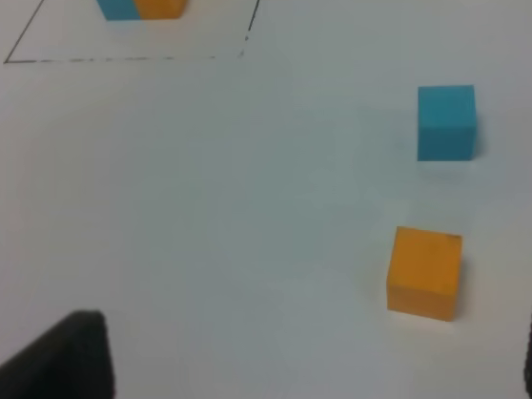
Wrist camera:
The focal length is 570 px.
With x increasing rightward, is the step dx from the orange block at column 425, row 273 to the image centre positive?
=> No.
Suppose the image is rotated 180 degrees. Which of the blue block at column 445, row 122 or the orange block at column 425, row 273 would end up nearer the top edge?
=> The orange block.
To crop the orange block at column 425, row 273 out of the photo while keeping the blue block at column 445, row 122, which edge should you trim from: bottom or top?
=> Bottom.
